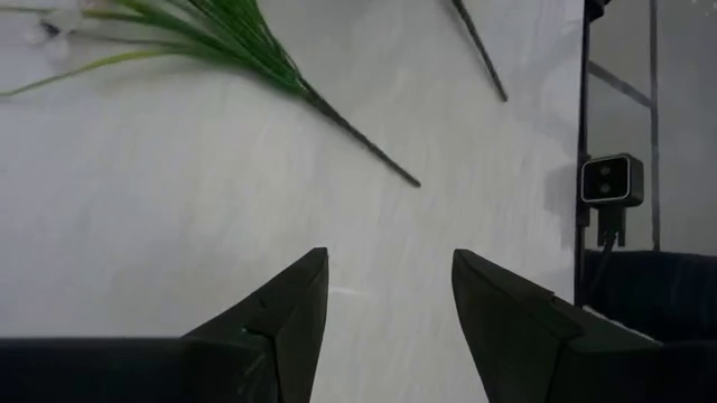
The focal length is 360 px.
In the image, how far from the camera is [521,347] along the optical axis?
7.0 centimetres

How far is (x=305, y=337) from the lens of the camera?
7.8cm

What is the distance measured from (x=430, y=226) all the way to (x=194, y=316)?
180 millimetres

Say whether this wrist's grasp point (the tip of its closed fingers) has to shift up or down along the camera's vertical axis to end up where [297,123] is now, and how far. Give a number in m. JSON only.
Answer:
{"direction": "up", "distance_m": 0.076}

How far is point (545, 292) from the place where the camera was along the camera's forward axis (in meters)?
0.077

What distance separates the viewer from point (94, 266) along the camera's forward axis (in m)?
0.195

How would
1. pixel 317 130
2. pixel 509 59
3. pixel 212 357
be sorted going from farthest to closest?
pixel 509 59, pixel 317 130, pixel 212 357

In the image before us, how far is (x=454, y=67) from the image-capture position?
325 millimetres

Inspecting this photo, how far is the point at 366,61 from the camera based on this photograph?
0.286 meters

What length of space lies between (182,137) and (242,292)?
103 millimetres

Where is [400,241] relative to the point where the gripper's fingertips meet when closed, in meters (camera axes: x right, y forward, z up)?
(0.020, 0.169, -0.009)

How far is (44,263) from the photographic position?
0.187m

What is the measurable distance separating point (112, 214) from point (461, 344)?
10.21 inches

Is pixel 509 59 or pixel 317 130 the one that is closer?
pixel 317 130

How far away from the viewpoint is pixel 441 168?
30.4cm

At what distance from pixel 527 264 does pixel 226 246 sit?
10.24 inches

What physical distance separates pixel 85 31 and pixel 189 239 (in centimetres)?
13.4

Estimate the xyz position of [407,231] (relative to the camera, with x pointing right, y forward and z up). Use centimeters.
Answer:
(3.6, 28.2, -2.0)

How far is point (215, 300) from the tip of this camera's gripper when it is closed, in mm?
152

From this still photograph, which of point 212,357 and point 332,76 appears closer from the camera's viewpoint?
point 212,357

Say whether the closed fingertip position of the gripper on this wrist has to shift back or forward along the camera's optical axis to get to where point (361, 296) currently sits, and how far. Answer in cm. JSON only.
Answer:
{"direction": "forward", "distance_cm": 14.9}

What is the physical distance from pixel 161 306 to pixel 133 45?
0.157m

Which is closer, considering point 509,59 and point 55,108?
point 55,108

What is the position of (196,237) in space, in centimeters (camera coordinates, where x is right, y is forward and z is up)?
(-9.9, 21.9, -2.0)

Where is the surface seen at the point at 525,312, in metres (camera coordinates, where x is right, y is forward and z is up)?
(0.031, 0.068, -0.020)

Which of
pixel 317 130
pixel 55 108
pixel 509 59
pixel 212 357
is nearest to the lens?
pixel 212 357

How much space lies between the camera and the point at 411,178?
0.946 ft
